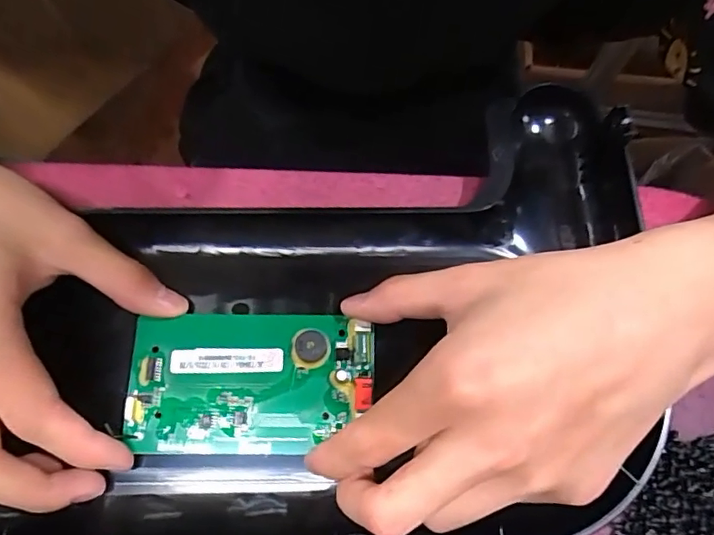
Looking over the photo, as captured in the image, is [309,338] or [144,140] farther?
[144,140]

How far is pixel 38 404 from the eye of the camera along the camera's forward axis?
194 mm

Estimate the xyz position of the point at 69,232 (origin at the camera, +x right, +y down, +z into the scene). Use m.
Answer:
(-0.120, -0.014, 0.222)

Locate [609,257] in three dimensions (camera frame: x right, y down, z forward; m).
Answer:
(0.087, -0.004, 0.183)

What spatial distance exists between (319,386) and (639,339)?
0.419 ft

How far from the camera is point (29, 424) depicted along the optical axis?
0.195 metres

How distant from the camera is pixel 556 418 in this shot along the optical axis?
0.169 meters

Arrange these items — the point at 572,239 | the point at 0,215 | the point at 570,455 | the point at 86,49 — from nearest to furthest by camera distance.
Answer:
the point at 570,455 → the point at 0,215 → the point at 572,239 → the point at 86,49

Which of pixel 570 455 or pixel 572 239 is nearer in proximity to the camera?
pixel 570 455

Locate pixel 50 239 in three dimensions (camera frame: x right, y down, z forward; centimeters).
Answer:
(-12.5, -1.1, 21.6)

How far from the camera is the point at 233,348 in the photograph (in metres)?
0.238

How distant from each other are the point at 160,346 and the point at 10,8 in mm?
363

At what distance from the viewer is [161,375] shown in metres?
0.234

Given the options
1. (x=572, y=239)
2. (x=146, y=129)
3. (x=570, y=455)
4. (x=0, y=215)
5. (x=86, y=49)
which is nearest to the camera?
(x=570, y=455)

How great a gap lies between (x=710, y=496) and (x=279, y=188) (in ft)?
0.781

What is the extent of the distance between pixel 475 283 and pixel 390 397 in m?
0.055

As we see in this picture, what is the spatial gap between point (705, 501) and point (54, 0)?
563 mm

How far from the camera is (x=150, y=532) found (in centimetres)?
22.3

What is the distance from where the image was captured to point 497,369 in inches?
6.57

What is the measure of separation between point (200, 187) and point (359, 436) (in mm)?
156

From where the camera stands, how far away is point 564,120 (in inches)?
10.67

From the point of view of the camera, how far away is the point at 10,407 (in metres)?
0.191
